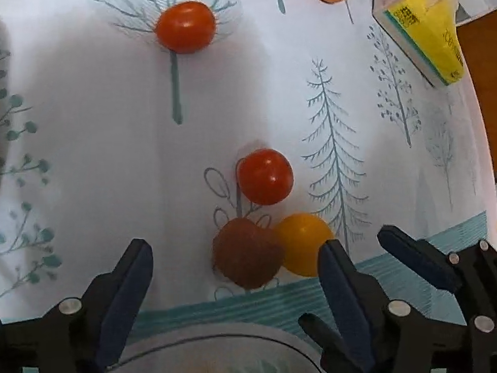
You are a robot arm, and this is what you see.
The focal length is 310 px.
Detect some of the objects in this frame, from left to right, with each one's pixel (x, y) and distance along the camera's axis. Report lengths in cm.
- red cherry tomato: [186, 27], 13.9 cm
- brown round fruit: [249, 254], 12.7 cm
- red cherry tomato: [265, 176], 14.5 cm
- yellow round fruit: [302, 236], 14.5 cm

